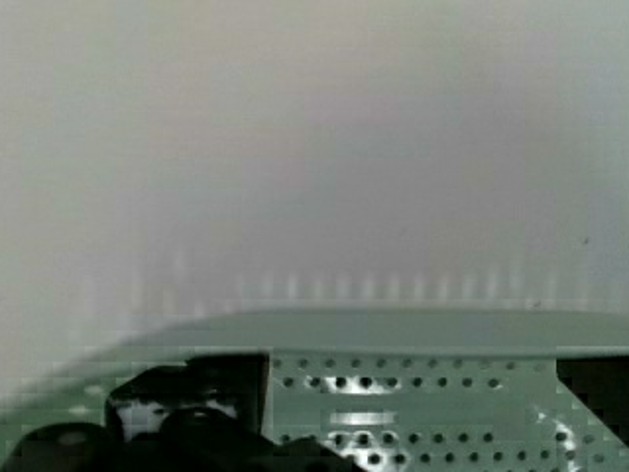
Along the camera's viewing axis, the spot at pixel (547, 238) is 184 mm out.
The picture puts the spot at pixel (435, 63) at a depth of 179 mm.
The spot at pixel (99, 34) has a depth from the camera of 181 mm.
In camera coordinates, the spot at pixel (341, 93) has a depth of 180 mm.
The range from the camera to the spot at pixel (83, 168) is 181 mm.
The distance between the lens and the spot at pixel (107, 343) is 184 mm.
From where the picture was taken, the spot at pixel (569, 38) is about 177 mm away.
